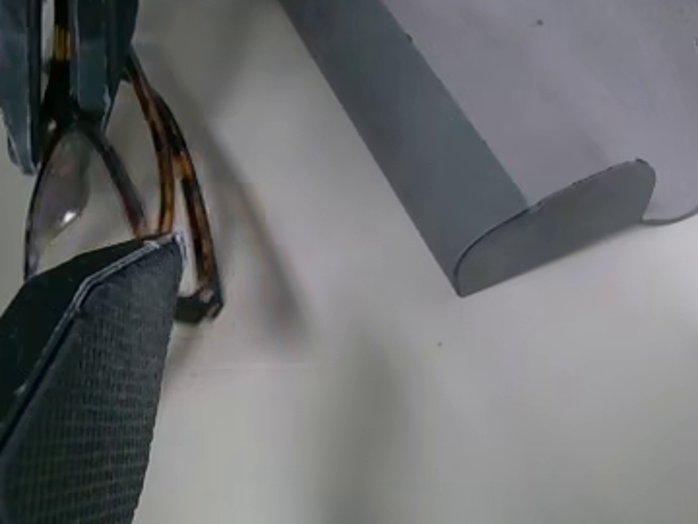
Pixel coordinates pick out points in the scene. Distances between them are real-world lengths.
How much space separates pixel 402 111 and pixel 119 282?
0.423 ft

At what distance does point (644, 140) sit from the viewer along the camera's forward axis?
227 millimetres

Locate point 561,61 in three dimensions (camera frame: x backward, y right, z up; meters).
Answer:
(-0.249, 0.071, 0.067)

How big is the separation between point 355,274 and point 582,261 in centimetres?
6.0

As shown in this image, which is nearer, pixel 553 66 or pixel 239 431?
pixel 239 431

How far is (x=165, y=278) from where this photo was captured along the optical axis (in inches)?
3.76

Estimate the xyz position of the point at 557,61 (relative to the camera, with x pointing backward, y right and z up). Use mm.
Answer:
(-249, 70, 67)

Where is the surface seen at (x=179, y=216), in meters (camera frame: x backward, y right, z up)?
(-0.197, -0.043, 0.012)

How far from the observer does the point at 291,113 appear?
0.226m

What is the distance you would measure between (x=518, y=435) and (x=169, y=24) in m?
0.169

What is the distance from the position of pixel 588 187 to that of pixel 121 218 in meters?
0.116

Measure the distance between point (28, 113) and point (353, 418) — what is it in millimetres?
96

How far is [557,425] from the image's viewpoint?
6.71 inches

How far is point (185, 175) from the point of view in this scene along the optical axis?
201mm

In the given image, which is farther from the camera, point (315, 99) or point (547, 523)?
point (315, 99)

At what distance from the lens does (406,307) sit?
0.188m

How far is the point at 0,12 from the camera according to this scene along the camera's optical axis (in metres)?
0.162

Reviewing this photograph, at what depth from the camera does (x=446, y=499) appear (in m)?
0.159

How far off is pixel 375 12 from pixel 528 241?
7.6 centimetres

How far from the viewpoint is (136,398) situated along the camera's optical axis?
0.085 m
